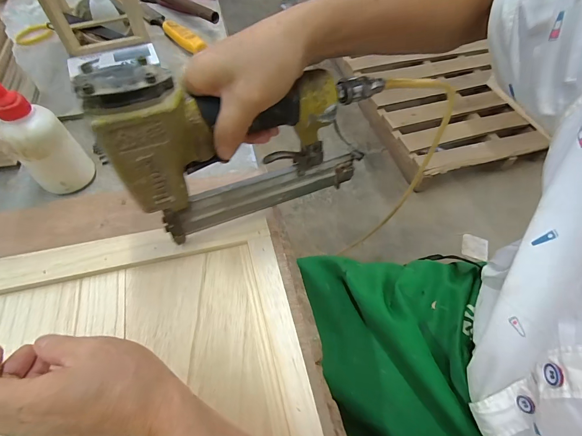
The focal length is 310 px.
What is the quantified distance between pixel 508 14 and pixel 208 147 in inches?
10.21

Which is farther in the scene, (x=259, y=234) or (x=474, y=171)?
(x=474, y=171)

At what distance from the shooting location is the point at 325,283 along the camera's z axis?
43.0cm

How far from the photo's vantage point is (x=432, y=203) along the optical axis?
1.269 metres

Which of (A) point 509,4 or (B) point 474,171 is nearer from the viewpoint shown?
(A) point 509,4

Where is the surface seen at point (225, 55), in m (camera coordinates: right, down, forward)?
(-0.045, -0.113, 0.217)

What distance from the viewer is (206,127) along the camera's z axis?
0.241 metres

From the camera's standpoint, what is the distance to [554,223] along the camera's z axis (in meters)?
0.203

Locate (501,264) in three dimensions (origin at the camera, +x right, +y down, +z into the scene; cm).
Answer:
(23.4, 5.2, 34.7)

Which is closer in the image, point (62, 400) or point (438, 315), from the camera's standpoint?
point (62, 400)

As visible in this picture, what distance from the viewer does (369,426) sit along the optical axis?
12.51 inches

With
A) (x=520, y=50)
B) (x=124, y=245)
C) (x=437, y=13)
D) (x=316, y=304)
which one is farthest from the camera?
(x=316, y=304)

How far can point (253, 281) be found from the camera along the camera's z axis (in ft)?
1.036

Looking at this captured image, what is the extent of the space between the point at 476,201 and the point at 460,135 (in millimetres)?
357

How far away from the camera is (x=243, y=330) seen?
29.4cm

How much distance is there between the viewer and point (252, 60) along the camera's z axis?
0.705ft

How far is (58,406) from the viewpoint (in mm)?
196

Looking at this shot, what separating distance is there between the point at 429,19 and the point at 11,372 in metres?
0.435

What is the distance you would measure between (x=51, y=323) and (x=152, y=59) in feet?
1.299

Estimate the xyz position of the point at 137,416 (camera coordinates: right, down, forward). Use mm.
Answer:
(-103, 134, 210)

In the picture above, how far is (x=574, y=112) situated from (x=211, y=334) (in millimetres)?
334

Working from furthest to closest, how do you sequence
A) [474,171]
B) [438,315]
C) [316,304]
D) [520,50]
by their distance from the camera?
[474,171] → [316,304] → [438,315] → [520,50]

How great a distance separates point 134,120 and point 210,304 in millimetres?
183
